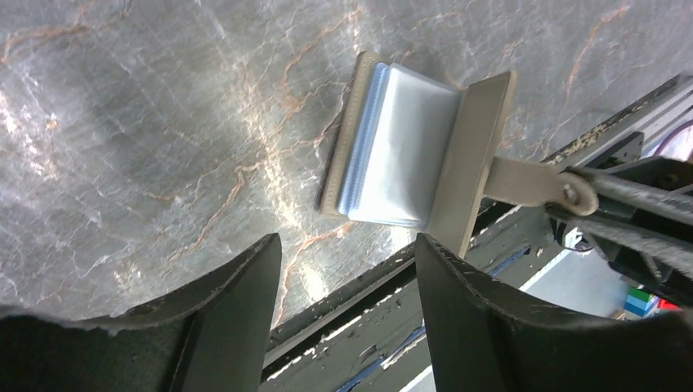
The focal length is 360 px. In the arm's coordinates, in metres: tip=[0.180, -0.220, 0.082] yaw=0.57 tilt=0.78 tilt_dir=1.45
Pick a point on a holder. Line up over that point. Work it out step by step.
Holder: pixel (400, 155)
Where the gripper would land: (280, 196)
Error right in the picture ~ 0.080 m
Error up in the picture ~ 0.019 m
Picture right, in the arm's axes = (cos(yaw), sin(yaw)) = (cos(0.57), sin(0.57)) = (0.842, 0.540)
Picture up, in the arm's axes = (-sin(yaw), cos(yaw)) = (-0.540, 0.842)
Move = error right * picture right + error up * picture up = 0.080 * (0.842, 0.540) + 0.019 * (-0.540, 0.842) = (0.057, 0.059) m
Goal = tip + move = (0.180, -0.220) + (0.057, 0.059) = (0.237, -0.161) m
Length of the move = sqrt(0.057**2 + 0.059**2) = 0.082 m
Lined up before moving (within 0.02 m)? 0.082 >= 0.02, so no
